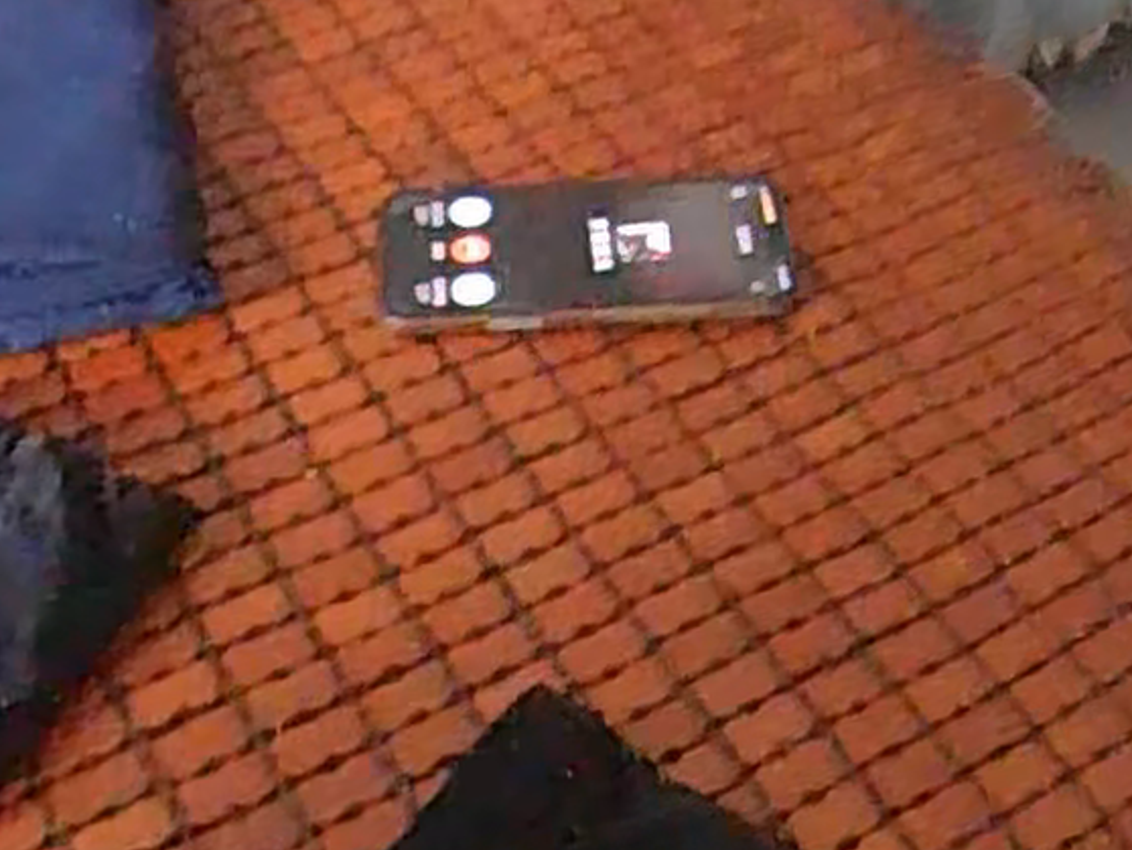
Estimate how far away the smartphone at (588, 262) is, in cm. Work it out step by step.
Edges: (377, 265), (792, 243)
Real size across the line of sight ~ 16.5 cm
Size in pixels = sqrt((792 - 377)**2 + (265 - 243)**2) = 416 px
Focal length ~ 1610 px
Depth = focal length * real size / size in pixels = 1610 * 16.5 / 416 = 63.9 cm
